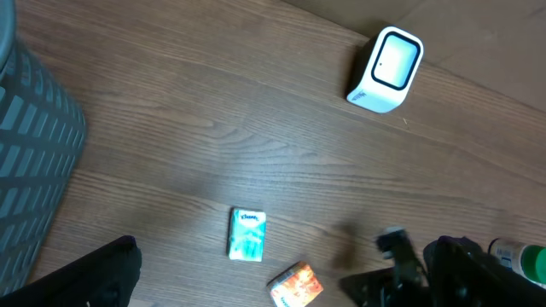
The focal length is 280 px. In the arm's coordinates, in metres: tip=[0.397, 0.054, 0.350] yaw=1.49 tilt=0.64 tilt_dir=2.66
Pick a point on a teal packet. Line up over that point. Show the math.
Teal packet: at (247, 230)
Going straight down, the gripper lands at: (209, 201)
Gap right in the picture ≈ 0.057 m
Gap up in the picture ≈ -0.042 m
Picture right, in the arm's axes = (cos(yaw), sin(yaw)) = (cos(1.49), sin(1.49)) = (0.081, 0.997)
Picture up, in the arm's axes = (-sin(yaw), cos(yaw)) = (-0.997, 0.081)
Move = gap right × picture right + gap up × picture up = 0.057 × (0.081, 0.997) + (-0.042) × (-0.997, 0.081) = (0.046, 0.053) m
New position = tip + move = (0.397, 0.054) + (0.046, 0.053) = (0.443, 0.107) m
Distance to move = √(0.046² + 0.053²) = 0.070 m
Lined up already (within 0.02 m)? 0.070 ≥ 0.02, so no
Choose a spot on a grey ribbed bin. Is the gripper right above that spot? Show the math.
Grey ribbed bin: at (43, 120)
Going straight down, the gripper lands at: (209, 201)
Gap right in the picture ≈ -0.160 m
Gap up in the picture ≈ 0.080 m
Picture right, in the arm's axes = (cos(yaw), sin(yaw)) = (cos(1.49), sin(1.49)) = (0.081, 0.997)
Picture up, in the arm's axes = (-sin(yaw), cos(yaw)) = (-0.997, 0.081)
Move = gap right × picture right + gap up × picture up = -0.160 × (0.081, 0.997) + 0.080 × (-0.997, 0.081) = (-0.093, -0.153) m
New position = tip + move = (0.397, 0.054) + (-0.093, -0.153) = (0.304, -0.099) m
Distance to move = √((-0.093)² + (-0.153)²) = 0.179 m
Lined up (within 0.02 m)? 0.179 ≥ 0.02, so no
